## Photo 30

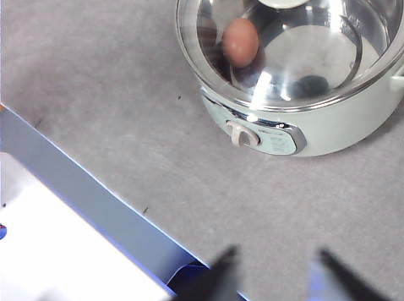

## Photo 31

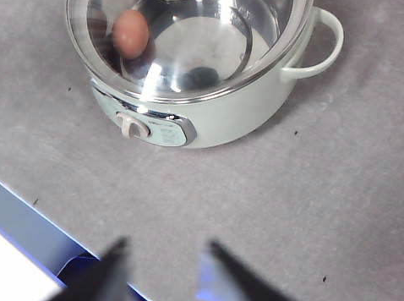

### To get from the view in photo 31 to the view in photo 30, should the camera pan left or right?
Left

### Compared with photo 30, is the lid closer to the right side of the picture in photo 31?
No

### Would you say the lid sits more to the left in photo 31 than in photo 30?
Yes

